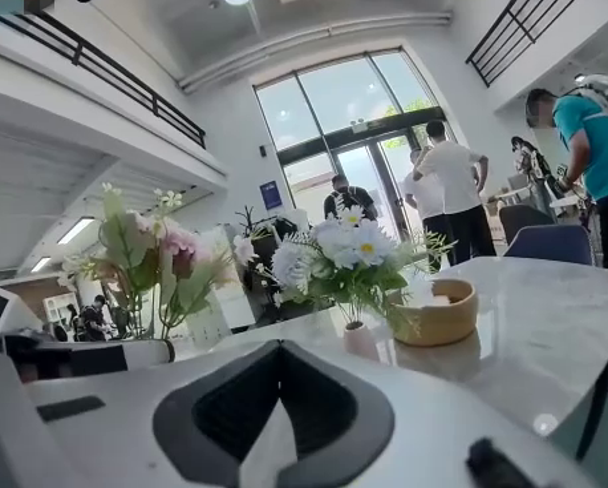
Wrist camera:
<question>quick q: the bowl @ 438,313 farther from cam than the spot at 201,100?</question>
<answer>no</answer>
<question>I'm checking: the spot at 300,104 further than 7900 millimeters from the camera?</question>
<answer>no</answer>
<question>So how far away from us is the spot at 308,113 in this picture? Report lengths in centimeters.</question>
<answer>approximately 372.8 centimeters</answer>
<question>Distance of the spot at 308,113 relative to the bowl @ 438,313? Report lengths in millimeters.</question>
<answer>approximately 4391 millimeters</answer>
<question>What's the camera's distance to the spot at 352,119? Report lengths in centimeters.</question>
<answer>approximately 369.2 centimeters</answer>
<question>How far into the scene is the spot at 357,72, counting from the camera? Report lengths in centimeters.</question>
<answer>approximately 367.0 centimeters</answer>
